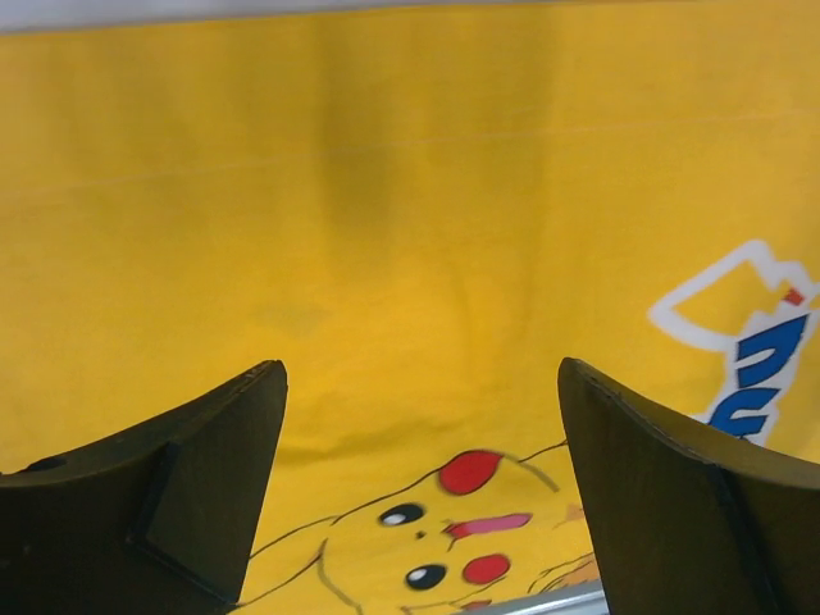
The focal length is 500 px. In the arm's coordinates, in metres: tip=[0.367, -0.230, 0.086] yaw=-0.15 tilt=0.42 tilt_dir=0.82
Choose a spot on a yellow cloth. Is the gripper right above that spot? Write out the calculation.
Yellow cloth: pixel (417, 205)
Going straight down, the gripper lands at: (382, 277)
Gap right in the image ≈ 0.015 m
Gap up in the image ≈ 0.030 m
Image right, in the arm's axes = (cos(yaw), sin(yaw)) = (cos(-0.15), sin(-0.15)) = (0.989, -0.149)
Image up, in the arm's axes = (-sin(yaw), cos(yaw)) = (0.149, 0.989)
Move = gap right * image right + gap up * image up = 0.015 * (0.989, -0.149) + 0.030 * (0.149, 0.989) = (0.019, 0.027) m
Goal = tip + move = (0.367, -0.230) + (0.019, 0.027) = (0.386, -0.203) m
Distance to move = sqrt(0.019^2 + 0.027^2) = 0.033 m
Lined up (within 0.02 m)? 0.033 >= 0.02, so no
